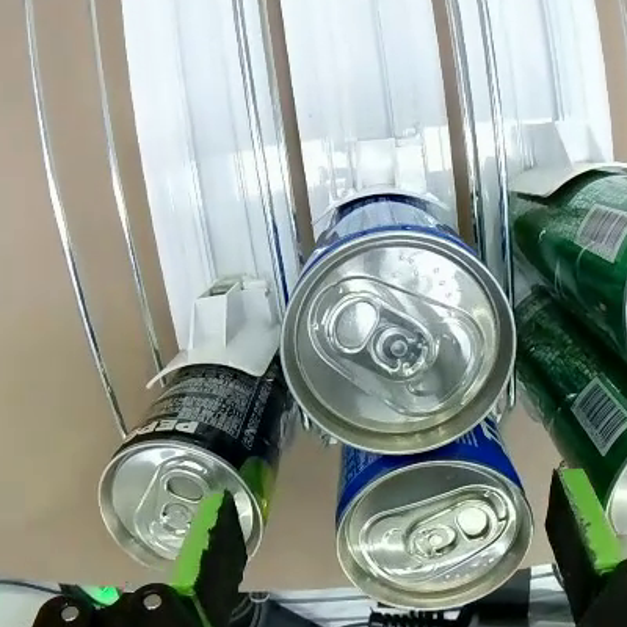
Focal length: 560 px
Q: Would the can at (433, 525) go between two walls 6 centimeters apart? Write 1 for yes and 0 for no.
A: 1
Q: How far does the camera sit from the can at (433, 525)?
A: The camera is 13.9 centimeters from the can at (433, 525).
